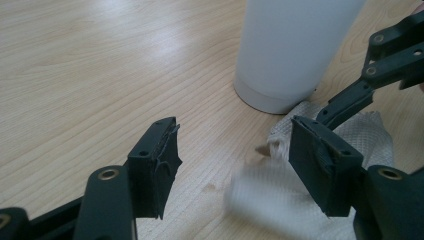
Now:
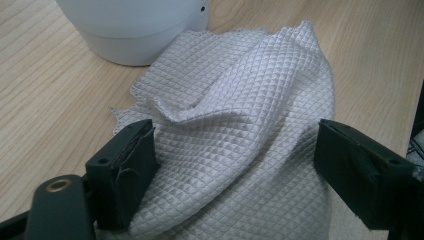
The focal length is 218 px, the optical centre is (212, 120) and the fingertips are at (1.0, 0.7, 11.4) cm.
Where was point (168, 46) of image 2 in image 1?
[294, 106]
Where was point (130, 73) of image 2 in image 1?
[262, 116]
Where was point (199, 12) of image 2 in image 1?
[312, 91]
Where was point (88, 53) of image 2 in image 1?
[237, 98]
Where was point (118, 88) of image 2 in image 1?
[256, 123]
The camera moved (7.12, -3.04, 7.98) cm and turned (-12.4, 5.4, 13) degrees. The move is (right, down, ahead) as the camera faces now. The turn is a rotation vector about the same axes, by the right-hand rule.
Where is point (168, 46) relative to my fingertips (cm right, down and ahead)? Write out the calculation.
Match in image 1: (294, 106)
Lens distortion: small
Corrected for the turn = (294, 106) rotated by (12.4, -5.4, -13) degrees = (264, 42)
Shift in x = 264 - 168 = 96 px
Pixels from centre = 264 - 212 = 52 px
Depth = (focal length * move right - pixels from centre * move ahead) / shift = (218 * 7.12 - 52 * 7.98) / 96 = (1552.16 - 414.96) / 96 = 1137.2 / 96 = 11.8 cm
Right of the camera = (x - centre x) * depth / focal length = (168 - 212) * 11.8 / 218 = -2.4 cm
Down from the camera = (y - centre y) * depth / focal length = (46 - 120) * 11.8 / 218 = -4.0 cm
Offset = (right, down, depth) - fingertips = (-2.4, -4.0, 11.8) - (1.0, 0.7, 11.4) = (-3.4, -4.7, 0.4) cm
Between the fingers? no
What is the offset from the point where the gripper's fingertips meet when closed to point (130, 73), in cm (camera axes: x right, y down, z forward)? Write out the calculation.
Match in image 1: (262, 116)
Lens distortion: small
Corrected for the turn = (262, 116) rotated by (12.4, -5.4, -13) degrees = (235, 60)
Shift in x = 235 - 130 = 105 px
Pixels from centre = 235 - 212 = 23 px
Depth = (focal length * move right - pixels from centre * move ahead) / shift = (218 * 7.12 - 23 * 7.98) / 105 = (1552.16 - 183.54) / 105 = 1368.62 / 105 = 13.0 cm
Right of the camera = (x - centre x) * depth / focal length = (130 - 212) * 13.0 / 218 = -4.9 cm
Down from the camera = (y - centre y) * depth / focal length = (73 - 120) * 13.0 / 218 = -2.8 cm
Offset = (right, down, depth) - fingertips = (-4.9, -2.8, 13.0) - (1.0, 0.7, 11.4) = (-5.9, -3.5, 1.6) cm
Between the fingers? no
